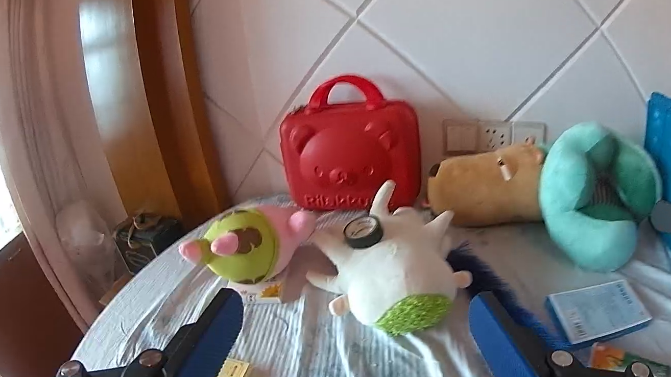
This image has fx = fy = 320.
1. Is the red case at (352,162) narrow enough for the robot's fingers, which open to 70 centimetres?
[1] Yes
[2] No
[1]
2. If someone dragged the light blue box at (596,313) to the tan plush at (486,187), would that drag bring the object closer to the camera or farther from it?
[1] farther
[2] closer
[1]
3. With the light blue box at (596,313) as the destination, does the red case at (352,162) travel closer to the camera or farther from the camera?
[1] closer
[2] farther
[1]
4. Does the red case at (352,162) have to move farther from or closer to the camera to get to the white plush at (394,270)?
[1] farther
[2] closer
[2]
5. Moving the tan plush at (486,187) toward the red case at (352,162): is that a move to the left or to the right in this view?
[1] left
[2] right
[1]
